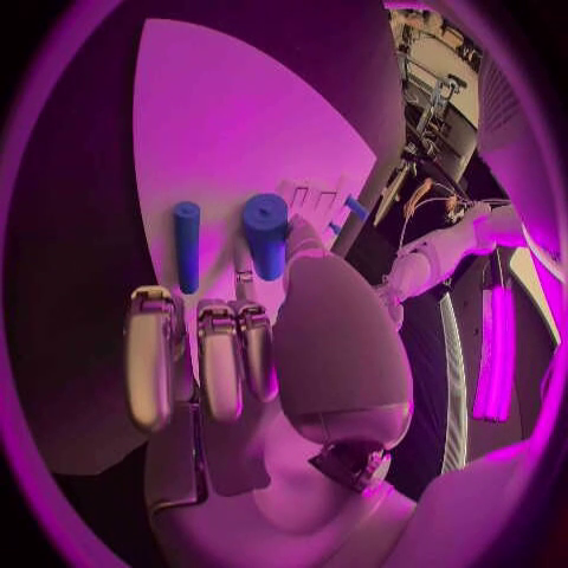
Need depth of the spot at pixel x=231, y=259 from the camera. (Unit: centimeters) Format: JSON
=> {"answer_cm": 13.7}
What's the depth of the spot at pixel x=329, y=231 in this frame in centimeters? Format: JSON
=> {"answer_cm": 28.7}
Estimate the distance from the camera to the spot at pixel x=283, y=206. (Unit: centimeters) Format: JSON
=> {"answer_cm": 11.1}
